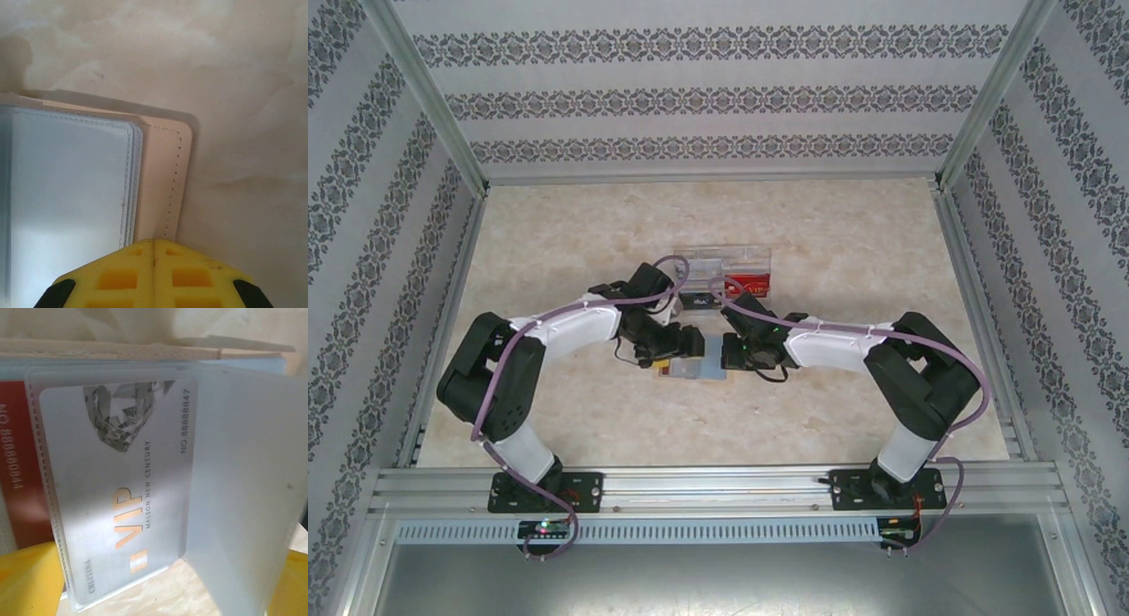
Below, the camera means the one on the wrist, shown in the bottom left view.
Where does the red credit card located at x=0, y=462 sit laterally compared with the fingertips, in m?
0.051 m to the left
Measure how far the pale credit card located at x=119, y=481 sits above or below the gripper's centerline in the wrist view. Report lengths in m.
0.023 m up
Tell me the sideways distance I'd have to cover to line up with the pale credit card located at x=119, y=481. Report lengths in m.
0.016 m to the left
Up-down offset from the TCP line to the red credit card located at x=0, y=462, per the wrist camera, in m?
0.038 m up
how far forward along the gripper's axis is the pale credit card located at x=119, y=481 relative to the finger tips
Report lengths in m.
0.015 m
